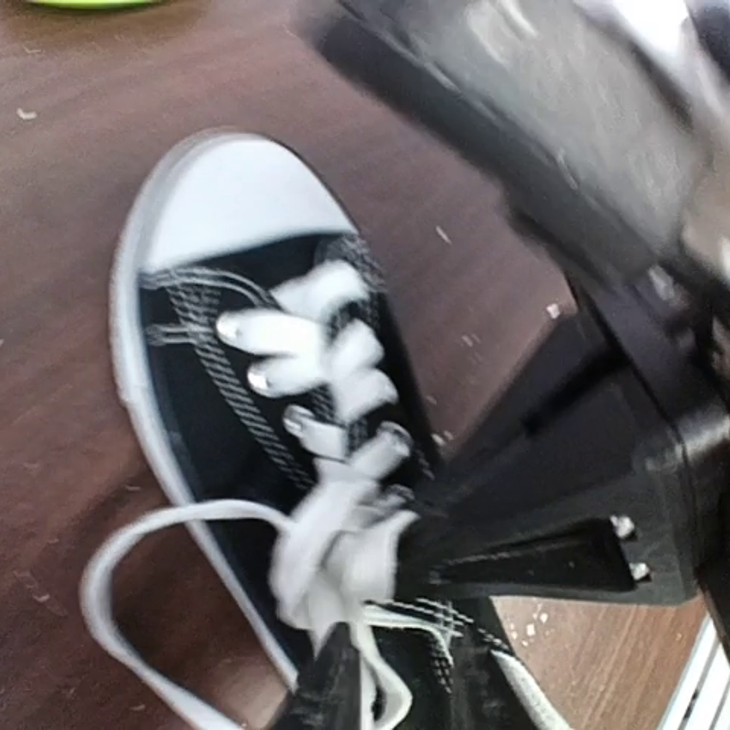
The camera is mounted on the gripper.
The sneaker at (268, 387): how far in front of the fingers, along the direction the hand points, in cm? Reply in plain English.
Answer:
The approach depth from the fingertips to the sneaker at (268, 387) is about 6.6 centimeters.
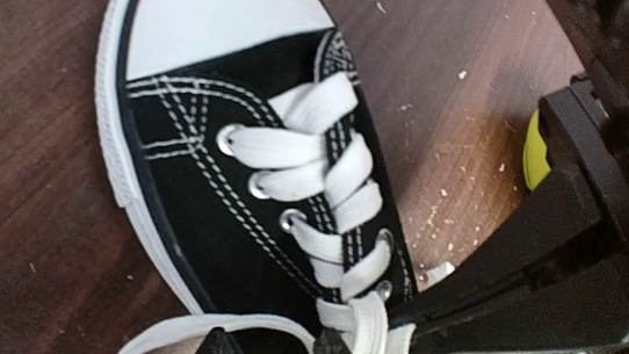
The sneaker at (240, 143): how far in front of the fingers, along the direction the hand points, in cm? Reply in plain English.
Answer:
The approach depth from the fingertips to the sneaker at (240, 143) is about 3.7 centimeters.
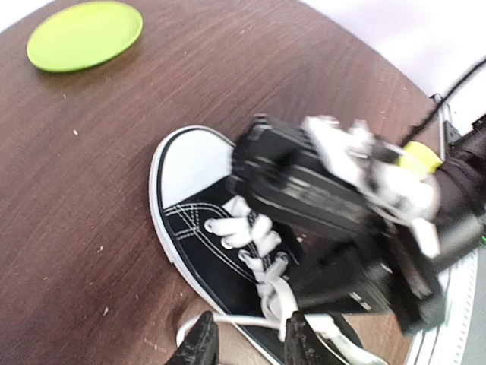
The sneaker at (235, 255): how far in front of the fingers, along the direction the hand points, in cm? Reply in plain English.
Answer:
The approach depth from the fingertips to the sneaker at (235, 255) is about 7.8 centimeters.
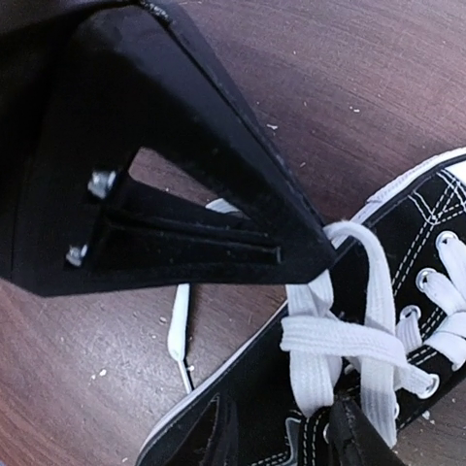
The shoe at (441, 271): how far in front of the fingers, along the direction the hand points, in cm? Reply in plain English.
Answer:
The approach depth from the fingertips to the shoe at (441, 271) is about 3.9 centimeters.
